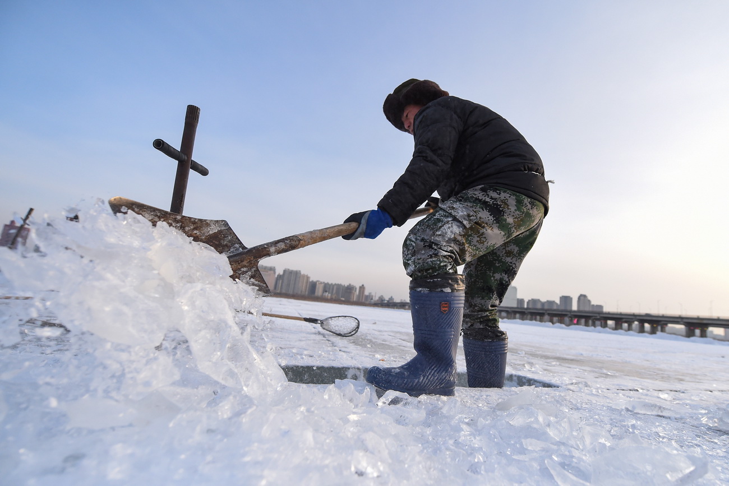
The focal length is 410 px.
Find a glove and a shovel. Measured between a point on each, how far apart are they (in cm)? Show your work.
Glove: at (369, 223), depth ≈ 153.7 cm
Shovel: at (231, 240), depth ≈ 162.1 cm
Difference across the image ≈ 54.2 cm
Depth difference = 162.1 − 153.7 = 8.4 cm
Distance = √(difference across the image² + depth difference²) = √(54.2² + 8.4²) = 54.8 cm
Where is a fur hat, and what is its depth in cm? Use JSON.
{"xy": [410, 98], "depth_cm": 179.4}
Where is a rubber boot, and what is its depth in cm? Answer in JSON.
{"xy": [429, 339], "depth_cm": 120.4}
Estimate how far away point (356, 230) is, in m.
1.573
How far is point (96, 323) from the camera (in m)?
0.746
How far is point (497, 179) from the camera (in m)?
1.406
